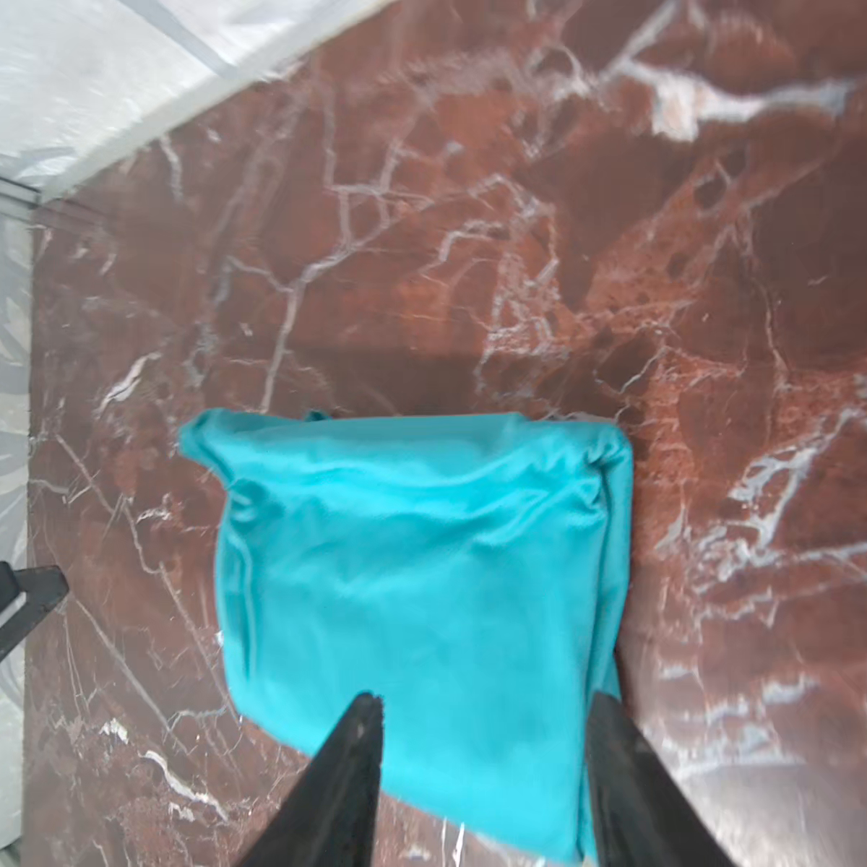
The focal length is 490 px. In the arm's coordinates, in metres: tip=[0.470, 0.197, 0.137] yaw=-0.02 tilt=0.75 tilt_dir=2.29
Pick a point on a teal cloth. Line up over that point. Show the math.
Teal cloth: at (425, 546)
Going straight down, the gripper lands at: (627, 589)
Gap right in the picture ≈ -0.082 m
Gap up in the picture ≈ 0.011 m
Picture right, in the arm's axes = (cos(yaw), sin(yaw)) = (cos(-0.02), sin(-0.02)) = (1.000, -0.020)
Picture up, in the arm's axes = (-sin(yaw), cos(yaw)) = (0.020, 1.000)
Move = gap right × picture right + gap up × picture up = -0.082 × (1.000, -0.020) + 0.011 × (0.020, 1.000) = (-0.082, 0.013) m
New position = tip + move = (0.470, 0.197) + (-0.082, 0.013) = (0.388, 0.210) m
Length of the move = √((-0.082)² + 0.013²) = 0.083 m
Lined up to begin with (within 0.02 m)? 0.083 ≥ 0.02, so no
